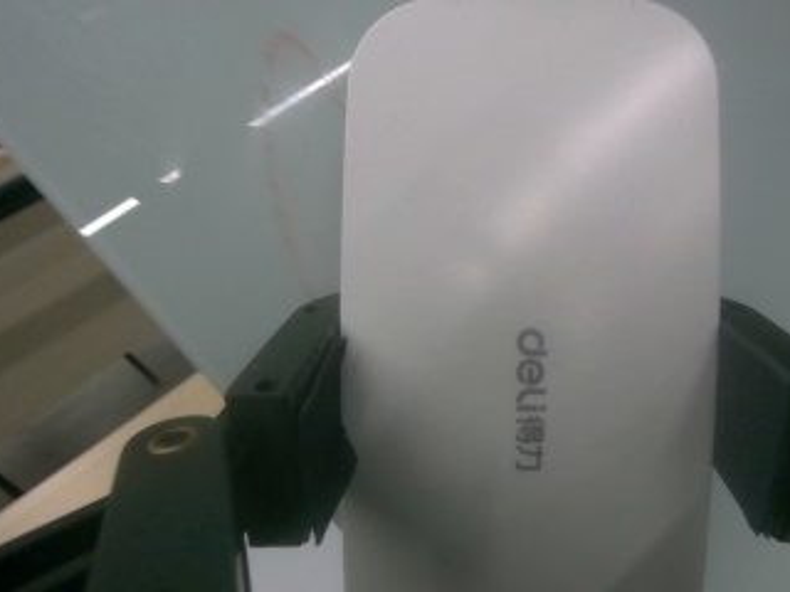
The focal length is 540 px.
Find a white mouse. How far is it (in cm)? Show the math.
Location: (529, 307)
Endpoints: (344, 296), (719, 296)
Size in pixels = 719 - 344 = 375 px
True size: about 6.0 cm
Depth = focal length * true size / size in pixels = 540 * 6.0 / 375 = 8.6 cm
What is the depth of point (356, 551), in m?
0.089
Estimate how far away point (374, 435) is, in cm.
8.7
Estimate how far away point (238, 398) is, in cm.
6.8
